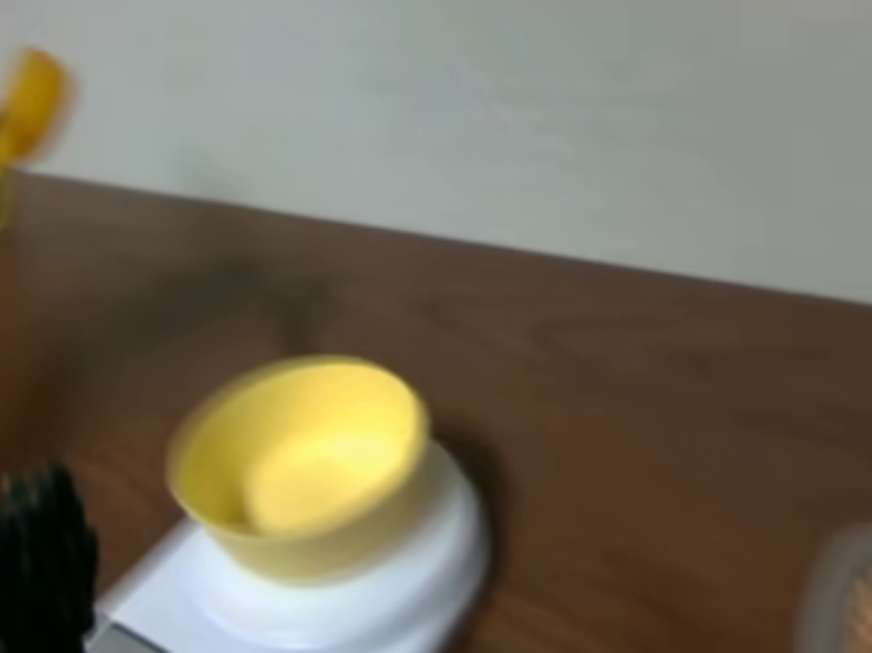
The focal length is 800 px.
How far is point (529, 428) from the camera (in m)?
0.49
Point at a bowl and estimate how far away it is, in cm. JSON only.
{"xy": [295, 455], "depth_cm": 42.3}
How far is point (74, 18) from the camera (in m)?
0.80
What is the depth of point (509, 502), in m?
0.44
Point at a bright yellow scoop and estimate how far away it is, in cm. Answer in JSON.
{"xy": [13, 133], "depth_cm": 41.9}
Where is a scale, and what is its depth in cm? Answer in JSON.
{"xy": [210, 634], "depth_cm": 36.5}
